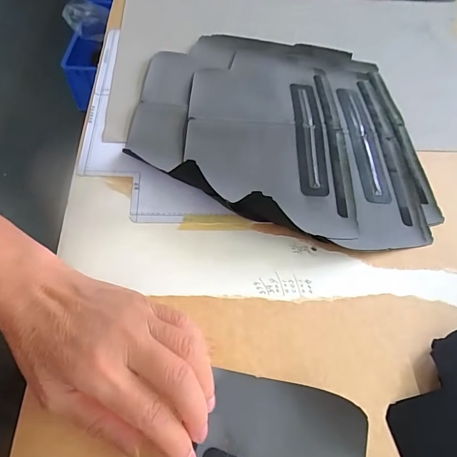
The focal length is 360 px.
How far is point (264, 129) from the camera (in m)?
0.393
